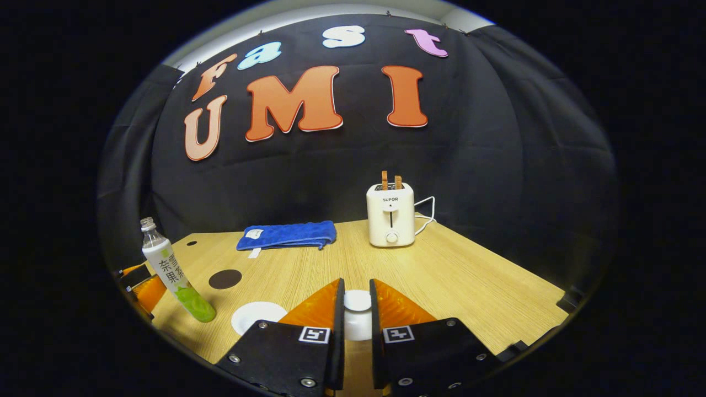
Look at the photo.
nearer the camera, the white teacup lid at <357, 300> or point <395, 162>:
the white teacup lid at <357, 300>
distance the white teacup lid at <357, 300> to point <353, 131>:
584 millimeters
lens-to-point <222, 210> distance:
603 millimeters
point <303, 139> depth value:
566 millimeters
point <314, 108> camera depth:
532 millimeters
